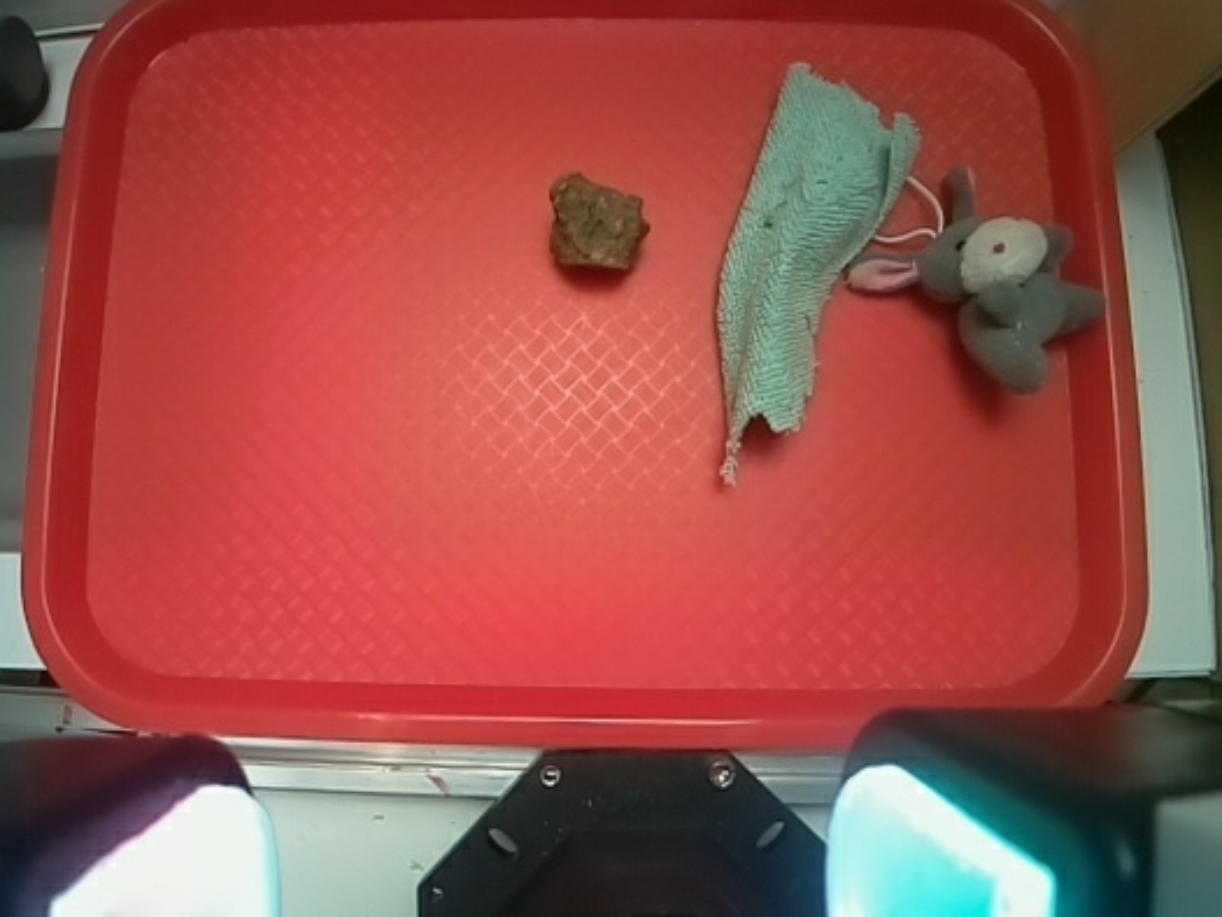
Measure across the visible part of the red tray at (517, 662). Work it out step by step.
Real size ≈ 39.7 cm
Opposite edges: (43, 353), (1130, 353)
Size in the image = 1130 - 43 = 1087 px
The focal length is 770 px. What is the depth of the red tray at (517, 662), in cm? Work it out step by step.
Depth = focal length × real size / size in the image = 770 × 39.7 / 1087 = 28.1 cm
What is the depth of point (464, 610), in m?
0.277
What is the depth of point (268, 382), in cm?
28.7
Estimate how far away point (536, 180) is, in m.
0.291
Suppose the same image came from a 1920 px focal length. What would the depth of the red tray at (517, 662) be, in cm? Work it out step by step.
Depth = focal length × real size / size in the image = 1920 × 39.7 / 1087 = 70.1 cm
